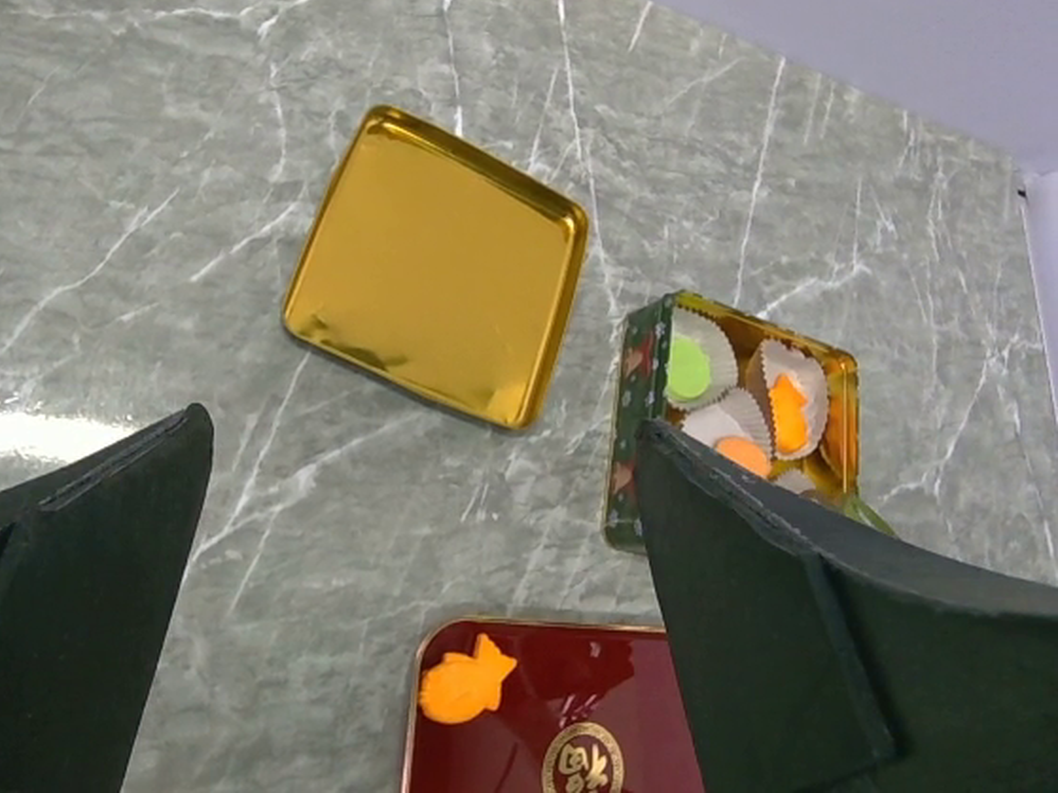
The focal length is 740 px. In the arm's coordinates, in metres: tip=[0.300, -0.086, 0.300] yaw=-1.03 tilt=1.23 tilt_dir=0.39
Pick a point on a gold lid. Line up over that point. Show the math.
Gold lid: at (441, 262)
Going straight down, the gripper lands at: (228, 526)
Error right in the image ~ 0.118 m
Error up in the image ~ 0.174 m
Image right, in the arm's axes = (cos(yaw), sin(yaw)) = (cos(-1.03), sin(-1.03)) = (0.515, -0.857)
Image up, in the arm's axes = (-sin(yaw), cos(yaw)) = (0.857, 0.515)
Move = error right * image right + error up * image up = 0.118 * (0.515, -0.857) + 0.174 * (0.857, 0.515) = (0.210, -0.012) m
Target = tip + move = (0.300, -0.086) + (0.210, -0.012) = (0.510, -0.098) m
Length of the move = sqrt(0.210**2 + (-0.012)**2) = 0.210 m
Lined up to begin with (within 0.02 m)? 0.210 >= 0.02, so no
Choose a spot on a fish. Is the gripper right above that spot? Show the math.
Fish: at (462, 687)
Going straight down, the gripper lands at: (228, 526)
Error right in the image ~ 0.131 m
Error up in the image ~ -0.082 m
Image right, in the arm's axes = (cos(yaw), sin(yaw)) = (cos(-1.03), sin(-1.03)) = (0.515, -0.857)
Image up, in the arm's axes = (-sin(yaw), cos(yaw)) = (0.857, 0.515)
Move = error right * image right + error up * image up = 0.131 * (0.515, -0.857) + (-0.082) * (0.857, 0.515) = (-0.003, -0.154) m
Target = tip + move = (0.300, -0.086) + (-0.003, -0.154) = (0.297, -0.240) m
Length of the move = sqrt((-0.003)**2 + (-0.154)**2) = 0.154 m
Lined up (within 0.02 m)? 0.154 >= 0.02, so no
